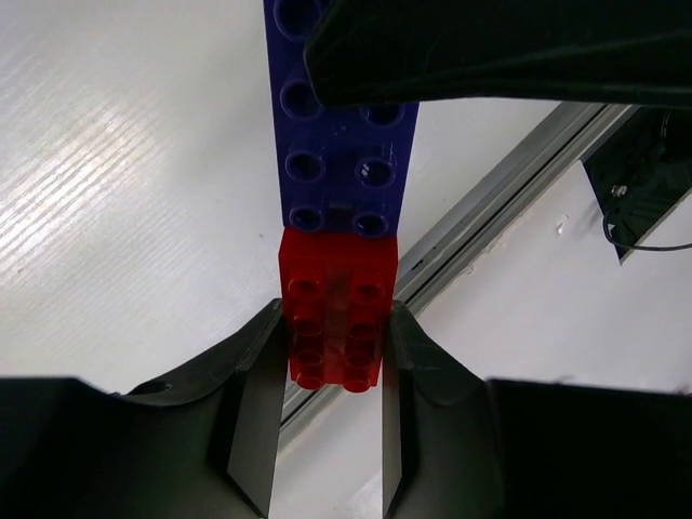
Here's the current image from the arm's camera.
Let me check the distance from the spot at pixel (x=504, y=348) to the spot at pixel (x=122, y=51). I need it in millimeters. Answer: ~353 mm
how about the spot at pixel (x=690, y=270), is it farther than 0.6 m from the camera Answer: No
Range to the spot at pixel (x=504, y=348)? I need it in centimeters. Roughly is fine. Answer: ~38 cm
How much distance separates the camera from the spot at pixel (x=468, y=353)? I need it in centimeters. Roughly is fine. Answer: ~36 cm
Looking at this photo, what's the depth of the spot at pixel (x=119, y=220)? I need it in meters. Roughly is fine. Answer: ~0.24 m
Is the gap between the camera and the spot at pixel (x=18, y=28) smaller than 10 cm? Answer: No
